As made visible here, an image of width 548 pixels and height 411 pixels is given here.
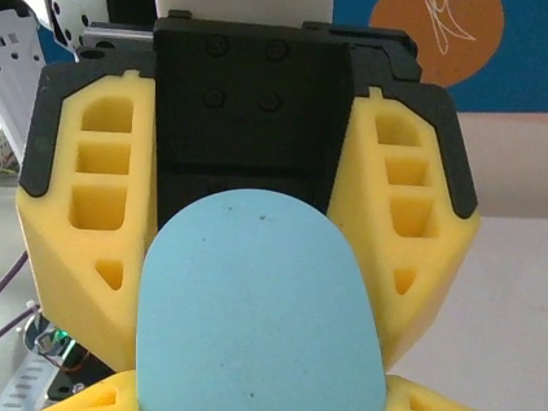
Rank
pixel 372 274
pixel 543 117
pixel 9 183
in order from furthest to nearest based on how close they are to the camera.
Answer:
pixel 9 183
pixel 543 117
pixel 372 274

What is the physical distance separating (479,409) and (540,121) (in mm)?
413

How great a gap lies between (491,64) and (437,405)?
663mm

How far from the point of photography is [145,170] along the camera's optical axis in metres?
0.104

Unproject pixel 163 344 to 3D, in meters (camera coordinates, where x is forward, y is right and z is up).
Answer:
(0.079, -0.017, -0.022)

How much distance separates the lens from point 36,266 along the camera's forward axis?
0.097 metres

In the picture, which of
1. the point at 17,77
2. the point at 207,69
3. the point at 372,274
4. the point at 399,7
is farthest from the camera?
the point at 399,7

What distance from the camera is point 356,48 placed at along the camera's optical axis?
0.452ft

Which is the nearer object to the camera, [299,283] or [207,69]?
[299,283]

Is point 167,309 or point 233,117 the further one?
point 233,117

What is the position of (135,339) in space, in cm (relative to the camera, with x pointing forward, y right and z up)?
(8.6, -2.4, -2.3)

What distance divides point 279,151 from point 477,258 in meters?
0.547

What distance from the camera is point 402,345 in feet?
0.323

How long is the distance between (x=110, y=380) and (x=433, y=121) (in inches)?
3.61

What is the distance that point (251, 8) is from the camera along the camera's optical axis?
14.7 centimetres

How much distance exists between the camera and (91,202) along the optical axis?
0.330 feet

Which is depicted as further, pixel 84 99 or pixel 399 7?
pixel 399 7

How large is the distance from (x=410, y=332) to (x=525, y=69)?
65.8 cm

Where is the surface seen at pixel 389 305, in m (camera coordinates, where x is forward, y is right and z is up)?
(0.097, 0.022, -0.019)

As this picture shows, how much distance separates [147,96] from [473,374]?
0.471 metres

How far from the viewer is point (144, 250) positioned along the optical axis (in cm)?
9.6

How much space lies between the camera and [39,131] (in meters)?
0.105

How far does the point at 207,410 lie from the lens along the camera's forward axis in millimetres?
74
